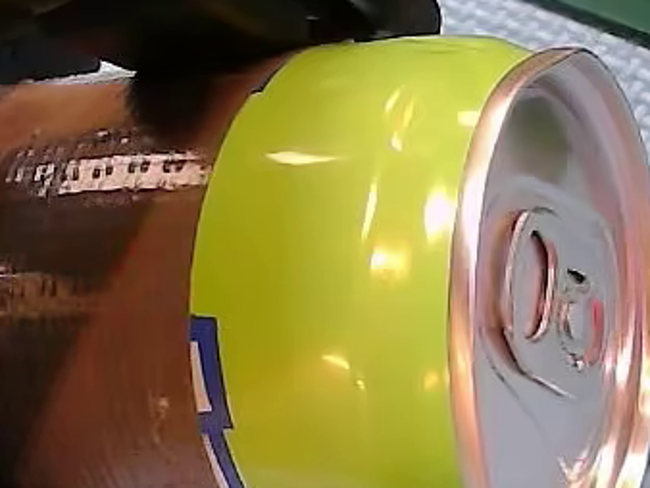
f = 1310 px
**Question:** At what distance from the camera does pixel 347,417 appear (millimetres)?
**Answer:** 103 mm

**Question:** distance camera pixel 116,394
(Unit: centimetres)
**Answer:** 11.6 cm

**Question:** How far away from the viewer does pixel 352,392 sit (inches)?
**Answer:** 4.0 in

